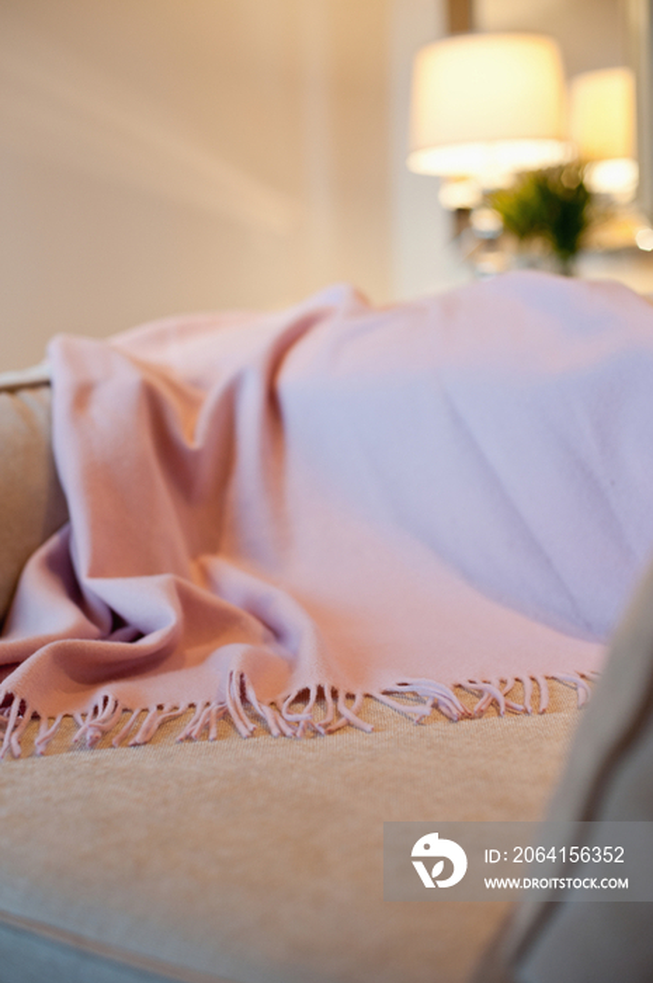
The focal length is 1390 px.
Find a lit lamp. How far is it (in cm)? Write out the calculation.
Pixel: (487, 107)
Edge pixels: (410, 136), (563, 77)
Size in pixels = sqrt((563 - 410)^2 + (136 - 77)^2) = 164 px
Actual size ≈ 37.0 cm
Distance = focal length * actual size / size in pixels = 1390 * 37.0 / 164 = 313.6 cm
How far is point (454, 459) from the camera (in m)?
2.06
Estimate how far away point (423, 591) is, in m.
2.04
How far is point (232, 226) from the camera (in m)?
3.52
